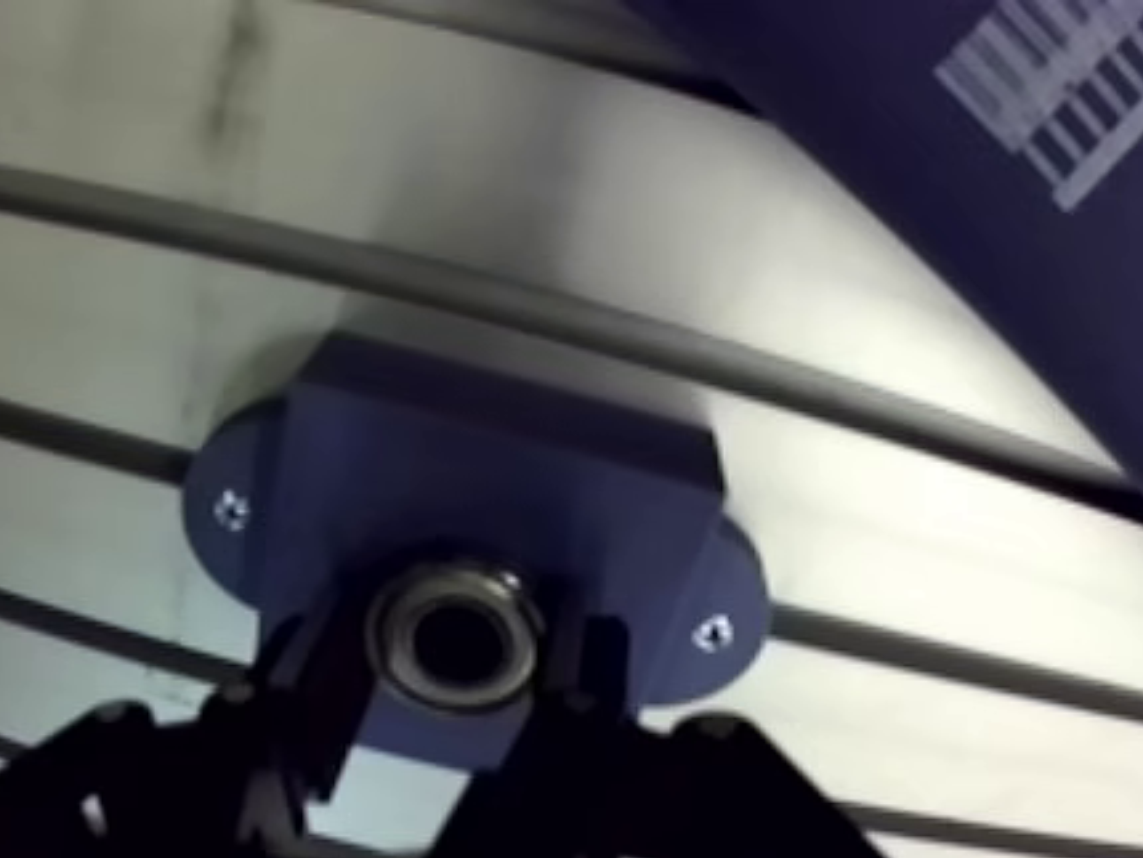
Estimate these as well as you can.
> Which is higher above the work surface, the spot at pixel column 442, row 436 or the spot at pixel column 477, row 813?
The spot at pixel column 477, row 813.
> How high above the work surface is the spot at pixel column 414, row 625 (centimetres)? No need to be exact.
About 3 cm.
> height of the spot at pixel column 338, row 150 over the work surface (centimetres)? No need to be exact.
About 0 cm.
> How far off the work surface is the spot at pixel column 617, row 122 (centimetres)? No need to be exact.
About 0 cm.
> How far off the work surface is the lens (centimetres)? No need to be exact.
About 17 cm.
